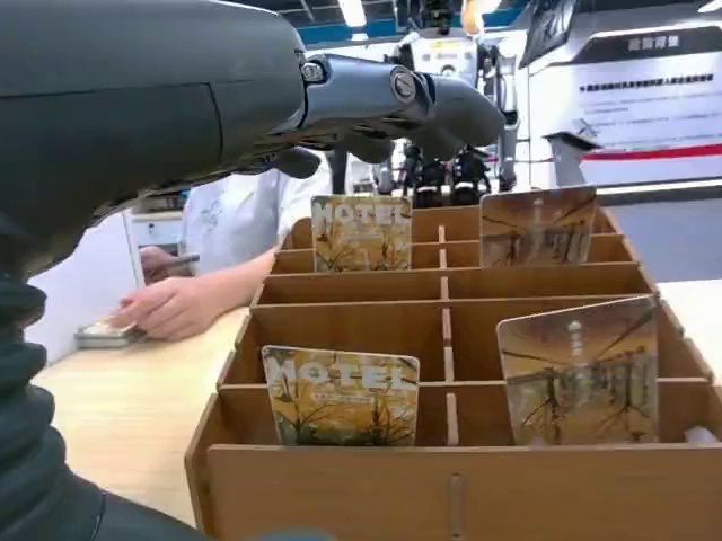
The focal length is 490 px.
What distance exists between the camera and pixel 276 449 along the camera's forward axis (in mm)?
186

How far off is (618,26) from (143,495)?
17.781 feet

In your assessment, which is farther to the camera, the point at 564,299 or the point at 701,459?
the point at 564,299

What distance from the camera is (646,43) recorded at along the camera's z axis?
4.365m

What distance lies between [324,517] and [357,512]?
14 mm

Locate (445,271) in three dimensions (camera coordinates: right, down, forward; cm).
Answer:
(4.5, 0.0, 26.0)

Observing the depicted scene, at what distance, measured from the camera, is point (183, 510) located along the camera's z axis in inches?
10.34

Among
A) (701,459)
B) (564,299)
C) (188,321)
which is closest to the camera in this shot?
(701,459)

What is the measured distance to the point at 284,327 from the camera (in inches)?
10.10

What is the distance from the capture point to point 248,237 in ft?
3.063

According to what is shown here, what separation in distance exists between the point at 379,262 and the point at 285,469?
127mm

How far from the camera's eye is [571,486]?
0.170 metres

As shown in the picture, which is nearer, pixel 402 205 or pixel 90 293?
pixel 402 205

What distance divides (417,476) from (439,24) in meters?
1.915

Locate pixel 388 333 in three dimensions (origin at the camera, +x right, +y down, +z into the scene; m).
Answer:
(0.014, 0.032, 0.249)

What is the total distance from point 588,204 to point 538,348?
0.097 m

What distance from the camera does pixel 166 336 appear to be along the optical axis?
51.6cm

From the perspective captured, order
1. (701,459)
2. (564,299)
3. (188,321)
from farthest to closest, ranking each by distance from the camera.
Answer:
(188,321), (564,299), (701,459)

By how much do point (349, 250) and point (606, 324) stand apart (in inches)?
5.64

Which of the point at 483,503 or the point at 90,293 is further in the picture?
the point at 90,293

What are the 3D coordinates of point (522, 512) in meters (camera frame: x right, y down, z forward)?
(0.060, 0.090, 0.175)

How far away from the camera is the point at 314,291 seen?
27.2 cm

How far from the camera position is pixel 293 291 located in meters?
0.273
